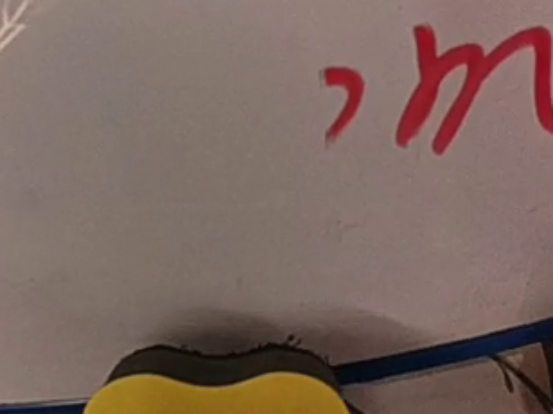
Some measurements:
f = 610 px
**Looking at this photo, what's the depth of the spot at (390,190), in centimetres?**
About 9.0 cm

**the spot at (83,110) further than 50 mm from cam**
Yes

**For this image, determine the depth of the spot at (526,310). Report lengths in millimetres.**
About 111 mm

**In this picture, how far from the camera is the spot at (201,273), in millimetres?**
About 97 mm

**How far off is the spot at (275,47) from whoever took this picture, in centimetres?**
About 7.5 cm

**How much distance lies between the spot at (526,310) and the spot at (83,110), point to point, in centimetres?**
About 8.7 cm

